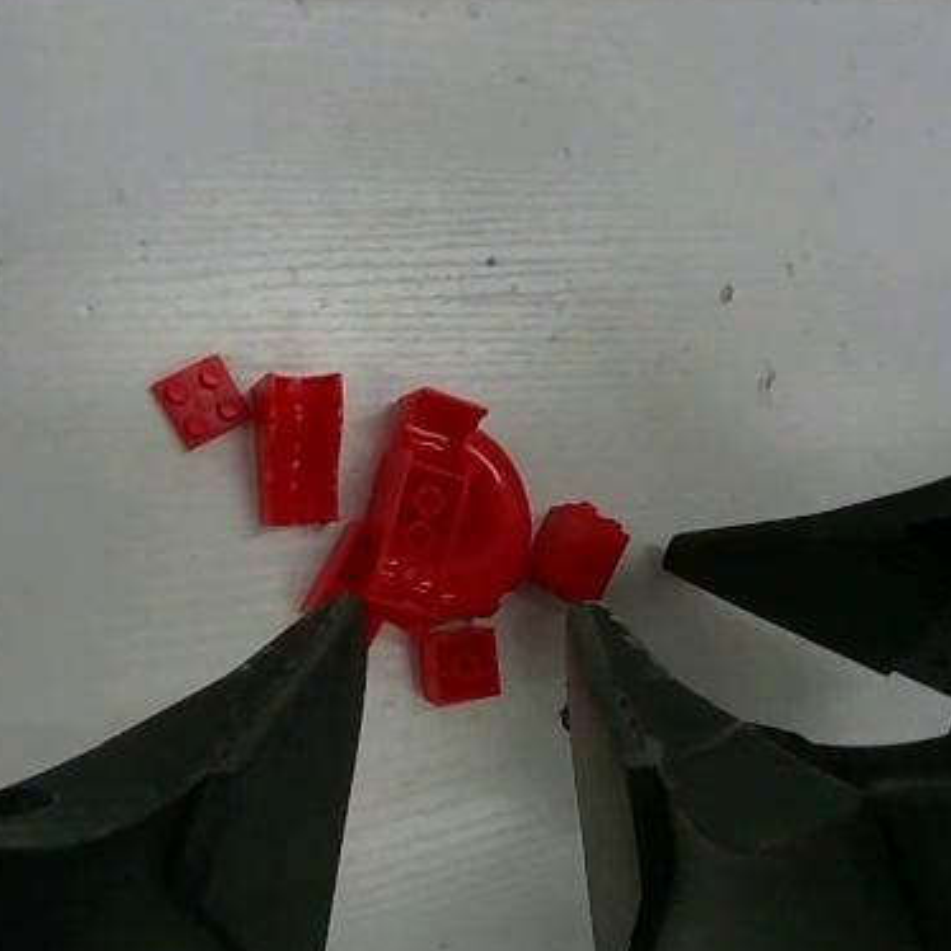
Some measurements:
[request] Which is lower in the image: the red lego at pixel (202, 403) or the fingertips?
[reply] The fingertips.
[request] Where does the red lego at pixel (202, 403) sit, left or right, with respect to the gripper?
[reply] Left.
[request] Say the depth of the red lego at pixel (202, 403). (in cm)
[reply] 21.3 centimeters.
